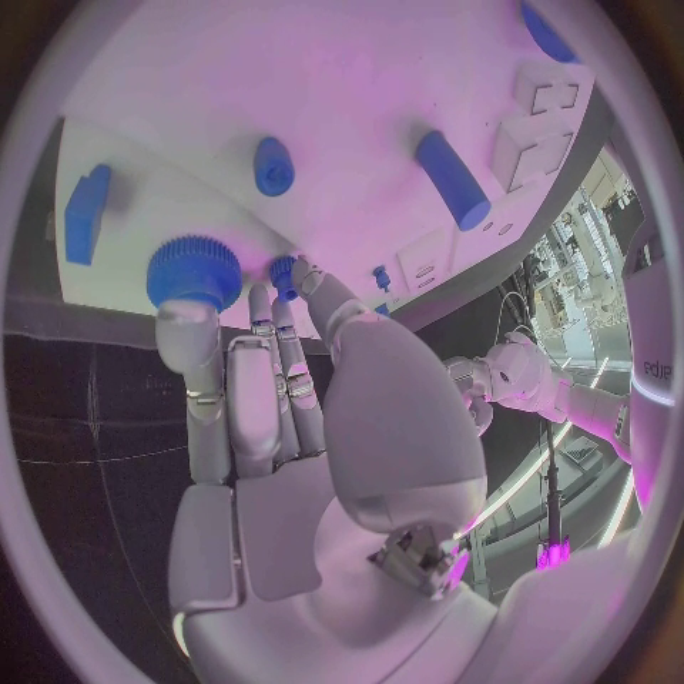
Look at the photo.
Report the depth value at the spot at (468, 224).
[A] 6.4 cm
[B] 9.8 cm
[A]
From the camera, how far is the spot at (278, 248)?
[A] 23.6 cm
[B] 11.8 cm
[B]
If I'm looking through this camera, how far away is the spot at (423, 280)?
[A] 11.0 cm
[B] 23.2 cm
[B]
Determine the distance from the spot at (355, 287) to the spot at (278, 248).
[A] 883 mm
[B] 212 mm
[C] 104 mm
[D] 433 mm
[C]
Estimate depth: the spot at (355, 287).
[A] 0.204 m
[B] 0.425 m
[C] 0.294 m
[A]
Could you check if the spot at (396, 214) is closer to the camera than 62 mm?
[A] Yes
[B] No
[B]
